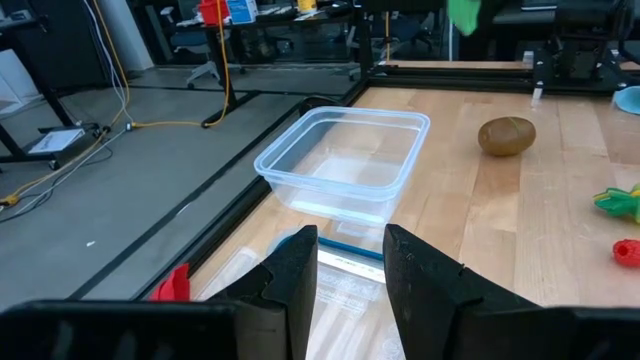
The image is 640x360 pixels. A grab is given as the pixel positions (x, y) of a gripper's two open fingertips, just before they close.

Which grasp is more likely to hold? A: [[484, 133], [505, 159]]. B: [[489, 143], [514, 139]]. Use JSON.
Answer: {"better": "A", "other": "too_narrow"}

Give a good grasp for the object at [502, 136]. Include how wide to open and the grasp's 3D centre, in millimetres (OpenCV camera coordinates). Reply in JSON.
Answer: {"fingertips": [[472, 147], [538, 141]], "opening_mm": 82, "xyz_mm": [235, -50, 415]}

